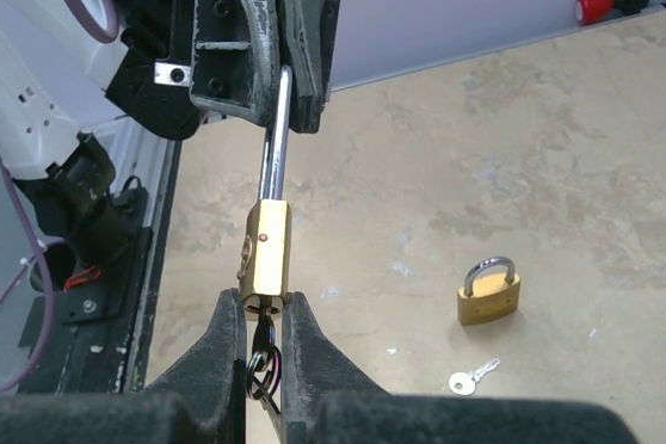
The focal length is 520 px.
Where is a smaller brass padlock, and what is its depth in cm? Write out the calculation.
Pixel: (487, 293)
Endpoints: (457, 291), (519, 291)
Size in pixels = 519 − 457 = 62 px
Real size ≈ 4.8 cm
Depth = focal length × real size / size in pixels = 520 × 4.8 / 62 = 40.3 cm
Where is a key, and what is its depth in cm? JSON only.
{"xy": [463, 381], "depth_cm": 39.7}
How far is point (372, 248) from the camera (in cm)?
51.0
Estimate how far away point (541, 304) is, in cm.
42.1
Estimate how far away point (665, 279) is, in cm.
40.7
